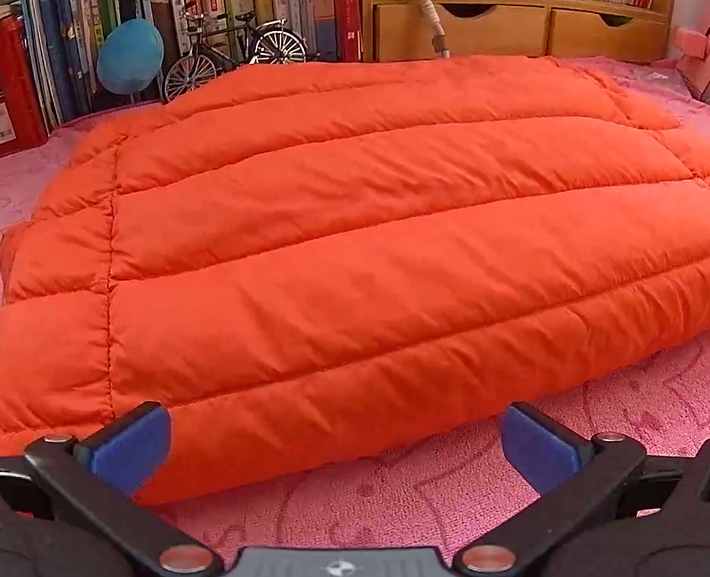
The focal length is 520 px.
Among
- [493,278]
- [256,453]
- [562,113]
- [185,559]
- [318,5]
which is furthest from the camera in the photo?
[318,5]

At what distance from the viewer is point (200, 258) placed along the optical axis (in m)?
0.195

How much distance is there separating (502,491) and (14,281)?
8.63 inches

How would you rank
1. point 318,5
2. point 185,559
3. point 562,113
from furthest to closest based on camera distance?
1. point 318,5
2. point 562,113
3. point 185,559

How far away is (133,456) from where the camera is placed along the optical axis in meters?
0.115

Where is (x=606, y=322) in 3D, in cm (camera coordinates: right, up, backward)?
(10.0, -1.4, -18.7)

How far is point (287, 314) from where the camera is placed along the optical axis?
173mm

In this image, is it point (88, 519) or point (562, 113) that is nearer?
point (88, 519)

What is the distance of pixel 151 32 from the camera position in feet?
1.424

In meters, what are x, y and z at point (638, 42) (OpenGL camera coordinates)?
(0.421, 0.360, -0.612)

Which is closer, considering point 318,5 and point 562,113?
point 562,113

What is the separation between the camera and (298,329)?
17.0 cm

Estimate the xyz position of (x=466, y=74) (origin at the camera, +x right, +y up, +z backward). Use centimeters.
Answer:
(7.0, 13.3, -29.7)

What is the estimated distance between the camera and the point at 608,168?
23.7 cm

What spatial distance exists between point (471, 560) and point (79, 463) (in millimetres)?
72

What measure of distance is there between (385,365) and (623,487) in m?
0.100

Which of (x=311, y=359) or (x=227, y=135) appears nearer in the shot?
(x=311, y=359)

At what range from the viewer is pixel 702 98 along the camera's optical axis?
0.532 m

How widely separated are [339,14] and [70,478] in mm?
565

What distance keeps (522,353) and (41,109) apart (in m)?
0.506

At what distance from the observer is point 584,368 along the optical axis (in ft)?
0.632

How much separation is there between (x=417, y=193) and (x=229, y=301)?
0.091 meters

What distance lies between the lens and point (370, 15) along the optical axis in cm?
51.8
